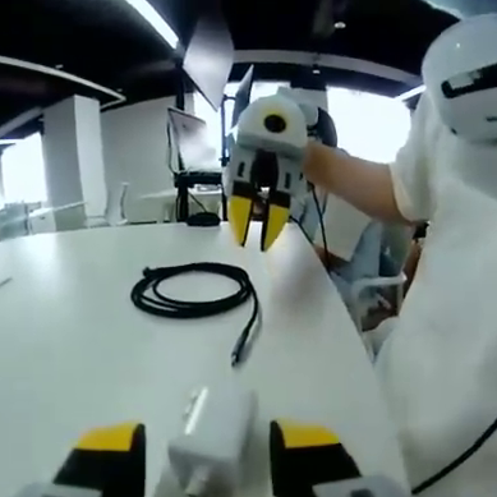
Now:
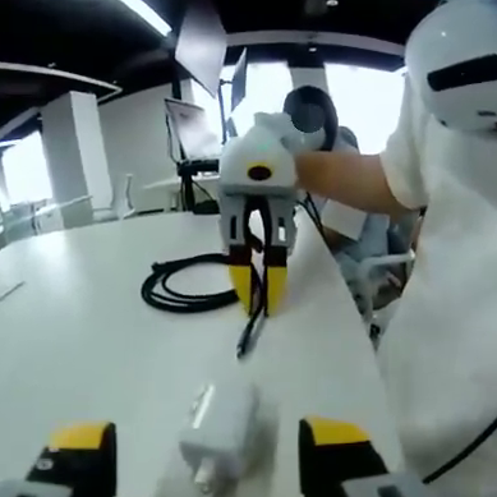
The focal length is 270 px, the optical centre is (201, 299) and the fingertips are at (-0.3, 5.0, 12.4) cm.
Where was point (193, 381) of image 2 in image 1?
[185, 386]
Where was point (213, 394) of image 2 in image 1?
[207, 399]
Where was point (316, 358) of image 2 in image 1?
[311, 366]
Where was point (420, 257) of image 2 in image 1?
[423, 265]
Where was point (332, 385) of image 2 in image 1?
[329, 393]
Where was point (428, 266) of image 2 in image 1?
[430, 272]
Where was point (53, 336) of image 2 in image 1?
[37, 333]
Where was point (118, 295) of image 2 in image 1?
[108, 298]
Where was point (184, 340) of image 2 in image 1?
[175, 345]
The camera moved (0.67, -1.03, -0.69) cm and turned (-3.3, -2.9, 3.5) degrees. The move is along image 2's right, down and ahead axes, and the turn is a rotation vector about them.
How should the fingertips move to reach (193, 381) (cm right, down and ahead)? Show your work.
Match in image 1: (185, 386)
Lens distortion: small
Corrected for the turn = (185, 386) rotated by (3.3, 2.9, -3.5) degrees = (204, 369)
Shift in y = 369 - 381 = -12 px
Pixels from centre = 369 - 299 = 70 px
Depth = (focal length × move down - pixels from centre × move ahead) / shift = (270 × (-1.03) - 70 × (-0.69)) / (-12) = (-278.1 - (-48.3)) / (-12) = -229.8 / (-12) = 19.2 cm
Right of the camera ≈ -0.6 cm
Down from the camera ≈ 6.0 cm
From the fingertips = (right, down, depth) - fingertips = (-0.6, 6.0, 19.2) - (-0.3, 5.0, 12.4) = (-0.3, 1.0, 6.8) cm
Would closing now pinch that exact spot? no
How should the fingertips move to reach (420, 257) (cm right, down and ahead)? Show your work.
Match in image 1: (423, 265)
Lens distortion: too large to triangulate
Depth by eye ≈ 19.4 cm
Right of the camera ≈ 21.2 cm
Down from the camera ≈ -4.1 cm
From the fingertips = (right, down, depth) - fingertips = (21.2, -4.1, 19.4) - (-0.3, 5.0, 12.4) = (21.5, -9.1, 7.0) cm
Would closing now pinch that exact spot? no
